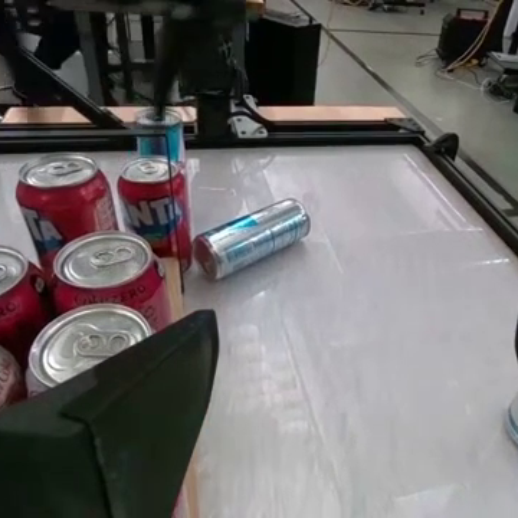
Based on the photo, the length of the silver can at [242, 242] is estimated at 0.138 m.
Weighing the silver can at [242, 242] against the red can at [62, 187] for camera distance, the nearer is the red can.
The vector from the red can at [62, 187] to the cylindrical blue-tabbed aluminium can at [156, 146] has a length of 0.196 m.
